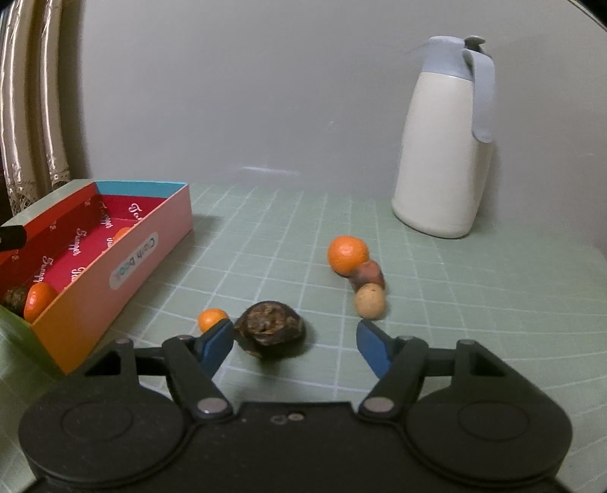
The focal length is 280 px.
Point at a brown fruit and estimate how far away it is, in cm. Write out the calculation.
Pixel: (368, 275)
Edge pixels: (352, 286), (381, 272)
Size in pixels = √((381 − 352)² + (286 − 272)²) = 32 px
Physical size ≈ 2.7 cm
Distance from the camera = focal length × physical size / size in pixels = 280 × 2.7 / 32 = 23.6 cm
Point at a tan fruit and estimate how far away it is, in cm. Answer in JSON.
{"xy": [370, 300], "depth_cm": 20.5}
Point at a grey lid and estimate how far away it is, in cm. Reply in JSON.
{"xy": [444, 58], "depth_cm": 23.2}
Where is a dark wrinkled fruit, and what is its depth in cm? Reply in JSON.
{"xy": [271, 328], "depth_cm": 17.2}
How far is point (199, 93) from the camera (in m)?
0.42
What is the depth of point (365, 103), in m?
0.39
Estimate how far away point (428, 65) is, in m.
0.26
